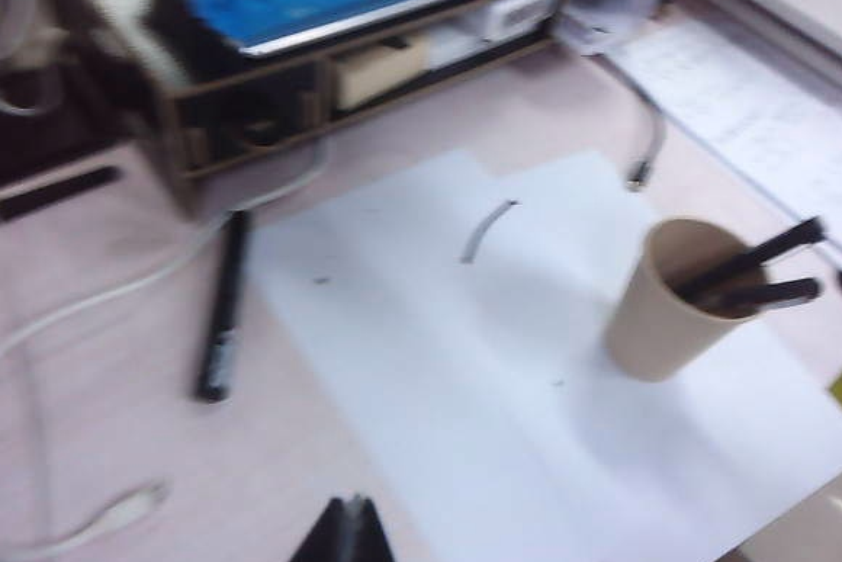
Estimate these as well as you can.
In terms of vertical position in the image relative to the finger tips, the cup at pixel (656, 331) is further up.
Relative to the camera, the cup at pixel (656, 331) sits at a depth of 0.384 metres.
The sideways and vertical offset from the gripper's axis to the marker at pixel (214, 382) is 0.110 metres left and 0.166 metres down.
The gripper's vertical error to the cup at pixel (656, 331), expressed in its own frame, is 0.145 metres down.
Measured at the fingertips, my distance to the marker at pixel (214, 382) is 0.304 metres.
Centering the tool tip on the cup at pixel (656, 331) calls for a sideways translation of 0.145 metres right.
